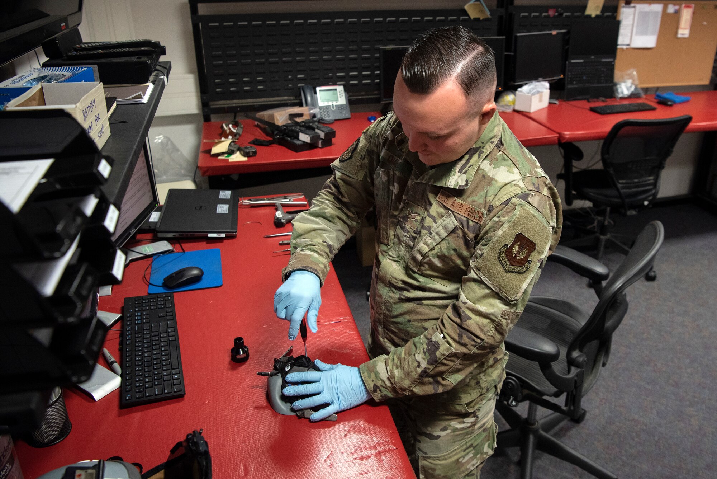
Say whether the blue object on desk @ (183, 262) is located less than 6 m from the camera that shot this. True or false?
True.
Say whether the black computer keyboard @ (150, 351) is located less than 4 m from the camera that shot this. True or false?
True.
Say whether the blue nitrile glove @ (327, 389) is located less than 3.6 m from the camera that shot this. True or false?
True.
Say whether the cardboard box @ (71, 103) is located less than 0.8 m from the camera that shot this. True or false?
False.
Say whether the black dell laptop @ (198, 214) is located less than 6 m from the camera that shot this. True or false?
True.
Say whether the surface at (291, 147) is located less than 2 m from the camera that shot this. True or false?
False.
